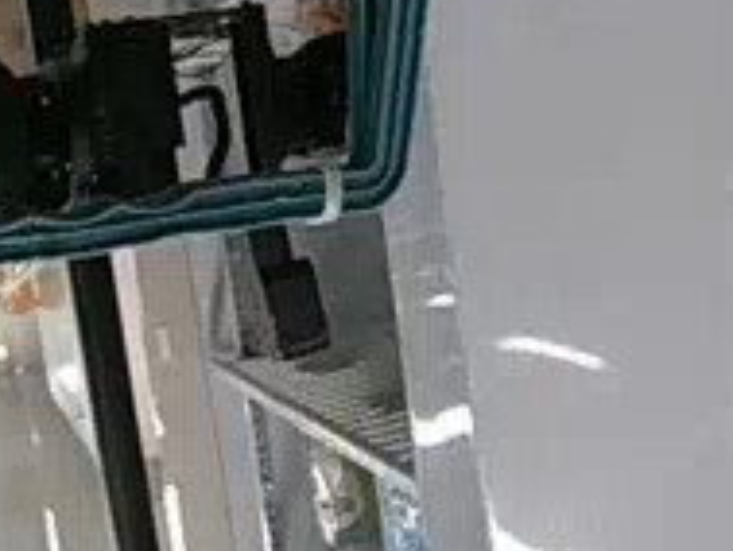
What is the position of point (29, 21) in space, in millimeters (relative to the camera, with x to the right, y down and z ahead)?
(-303, -230, 712)

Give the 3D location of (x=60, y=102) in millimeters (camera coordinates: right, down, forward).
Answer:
(-141, -80, 369)

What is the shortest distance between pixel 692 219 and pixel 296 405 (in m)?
0.331

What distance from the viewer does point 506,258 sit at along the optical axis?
0.295 meters

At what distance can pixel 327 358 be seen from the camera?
72.7 centimetres

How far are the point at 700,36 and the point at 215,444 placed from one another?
0.604 m

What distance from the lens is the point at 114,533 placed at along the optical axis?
76.2 cm

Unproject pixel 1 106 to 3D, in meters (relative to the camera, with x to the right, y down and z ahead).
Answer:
(-0.158, -0.074, 0.342)

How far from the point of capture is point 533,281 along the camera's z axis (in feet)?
0.985

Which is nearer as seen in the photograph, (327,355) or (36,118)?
(36,118)

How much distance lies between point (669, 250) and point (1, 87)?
0.275 metres

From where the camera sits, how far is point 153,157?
392 mm

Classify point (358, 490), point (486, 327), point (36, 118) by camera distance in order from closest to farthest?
point (486, 327) < point (36, 118) < point (358, 490)

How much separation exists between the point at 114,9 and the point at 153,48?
1.350 feet

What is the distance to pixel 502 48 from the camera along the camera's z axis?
29.0cm

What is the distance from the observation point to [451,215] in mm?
286

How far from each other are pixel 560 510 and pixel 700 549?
62mm

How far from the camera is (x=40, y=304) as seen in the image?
0.753m

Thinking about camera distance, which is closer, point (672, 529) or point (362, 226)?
point (672, 529)

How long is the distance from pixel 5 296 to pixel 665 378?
60.5cm

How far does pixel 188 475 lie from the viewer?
0.795 m

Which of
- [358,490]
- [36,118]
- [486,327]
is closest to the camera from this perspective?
[486,327]

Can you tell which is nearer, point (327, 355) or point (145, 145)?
point (145, 145)
